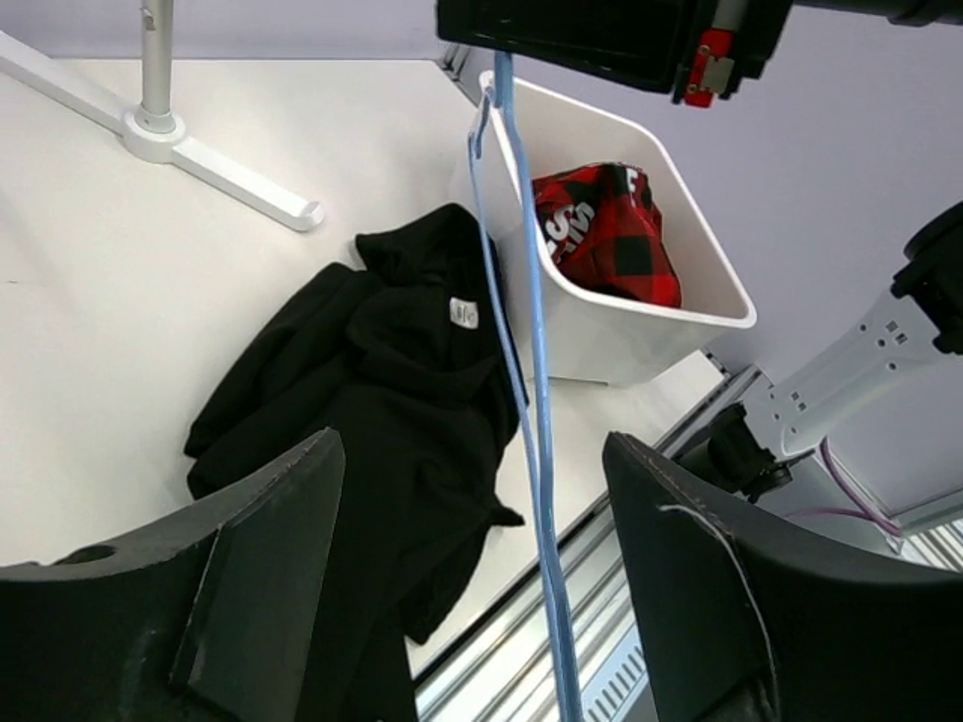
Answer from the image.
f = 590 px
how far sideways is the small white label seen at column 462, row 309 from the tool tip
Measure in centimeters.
Left by 2.1 centimeters.
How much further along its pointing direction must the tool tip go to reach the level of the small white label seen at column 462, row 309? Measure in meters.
0.339 meters.
